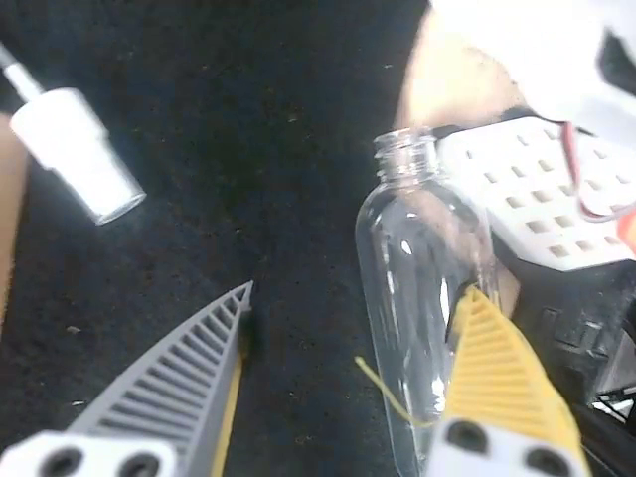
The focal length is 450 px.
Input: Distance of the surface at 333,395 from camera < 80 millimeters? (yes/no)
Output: No
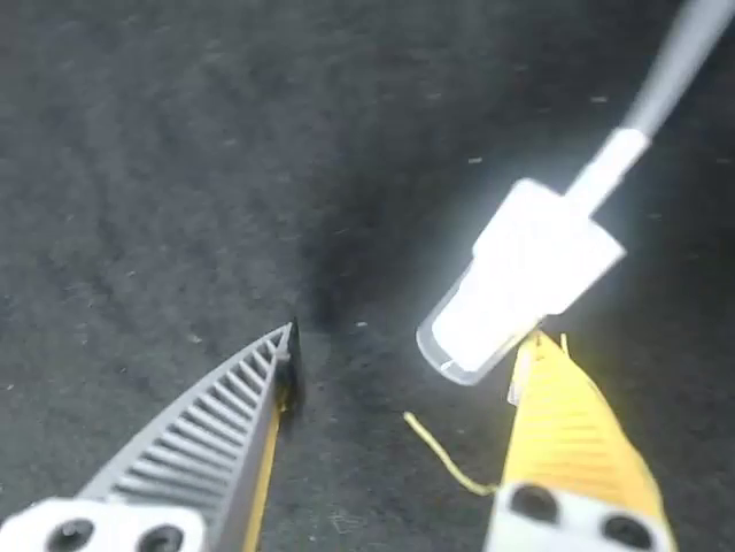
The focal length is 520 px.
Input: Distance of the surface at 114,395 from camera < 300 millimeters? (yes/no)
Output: Yes
